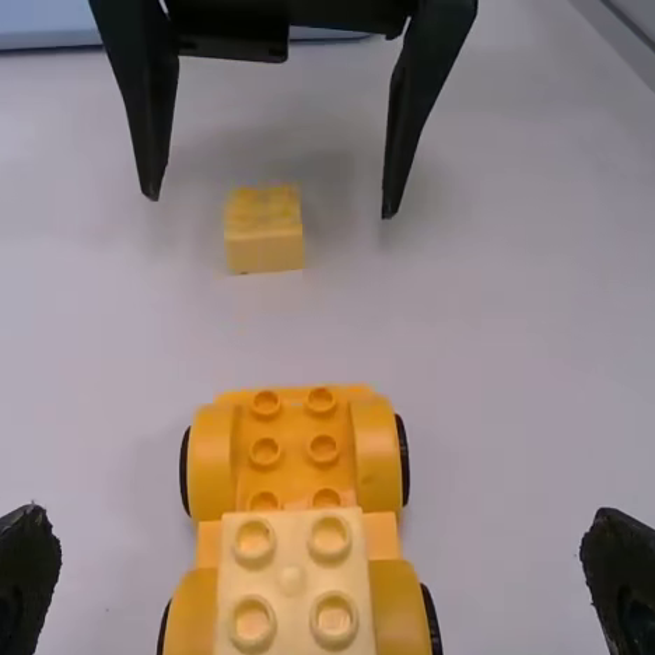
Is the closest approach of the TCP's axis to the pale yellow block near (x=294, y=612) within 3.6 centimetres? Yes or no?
Yes.
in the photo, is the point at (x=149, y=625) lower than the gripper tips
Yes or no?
Yes.
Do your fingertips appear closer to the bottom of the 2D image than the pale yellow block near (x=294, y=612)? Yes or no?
No.
